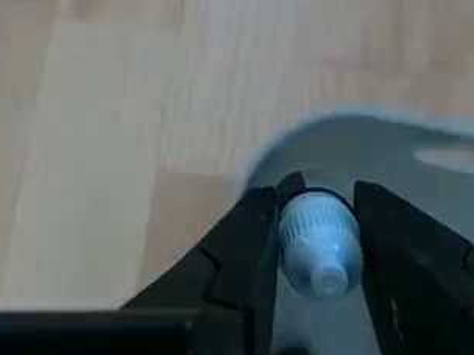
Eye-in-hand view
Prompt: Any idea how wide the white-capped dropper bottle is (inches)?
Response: 0.5 inches

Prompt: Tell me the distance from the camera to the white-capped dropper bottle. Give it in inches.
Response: 3.2 inches

